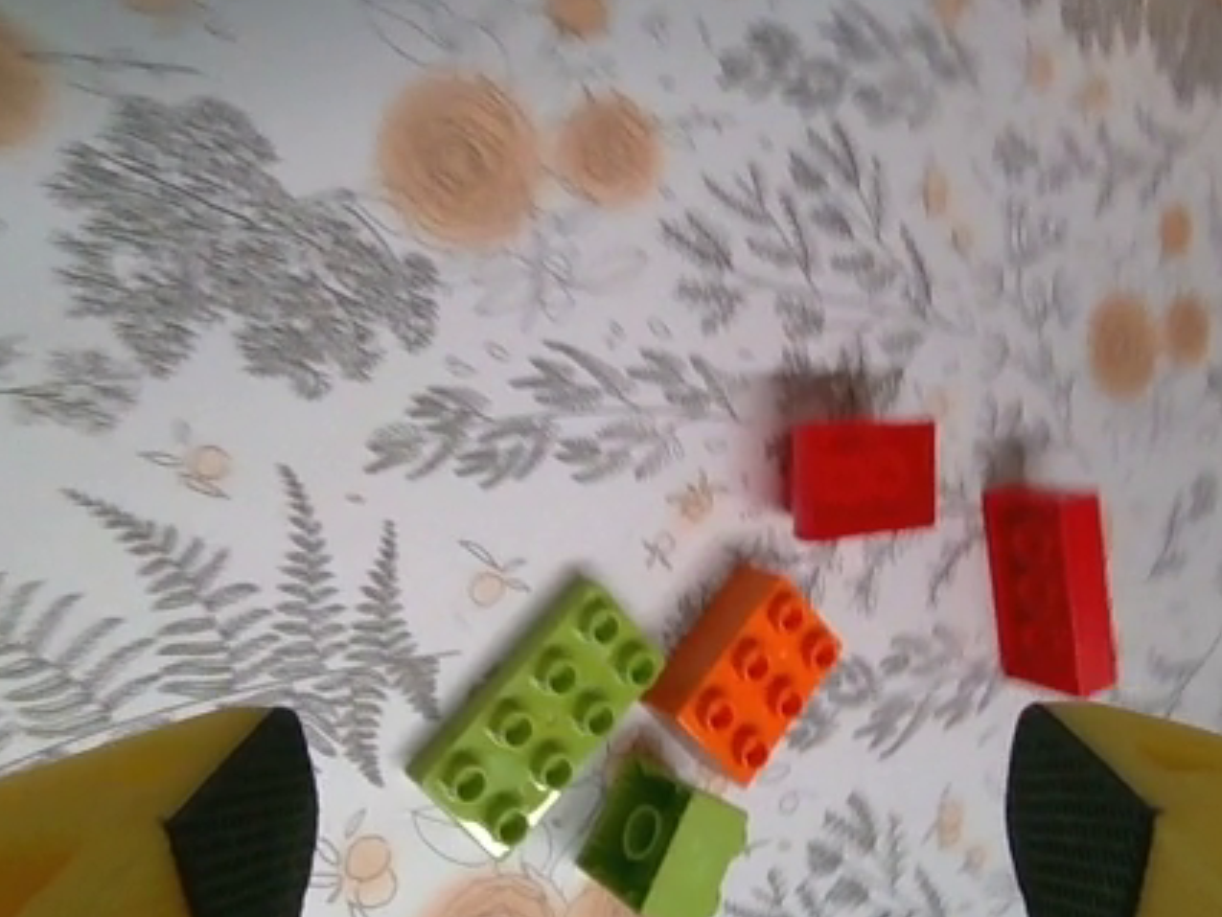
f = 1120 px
1. In 'from the camera, the red lego at pixel x=1048, y=561 is on the ___ of the separate orange lego at pixel x=760, y=648', which option is correct, right or left? Format: JSON
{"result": "right"}
2. If the separate orange lego at pixel x=760, y=648 and the red lego at pixel x=1048, y=561 traded places, would the red lego at pixel x=1048, y=561 end up to the right or left of the separate orange lego at pixel x=760, y=648? Format: JSON
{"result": "left"}
